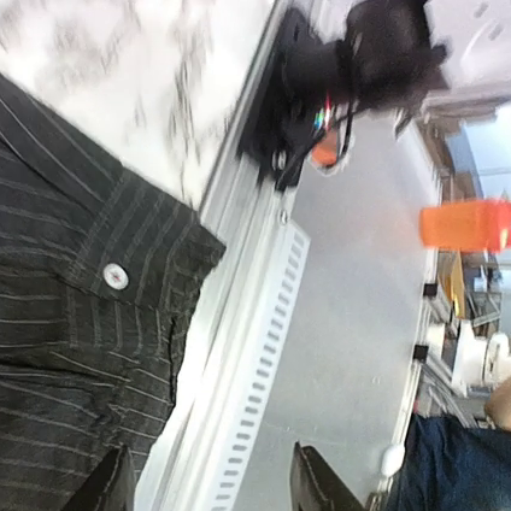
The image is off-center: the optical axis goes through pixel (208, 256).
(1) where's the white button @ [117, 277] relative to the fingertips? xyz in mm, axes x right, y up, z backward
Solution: (-46, 43, -103)
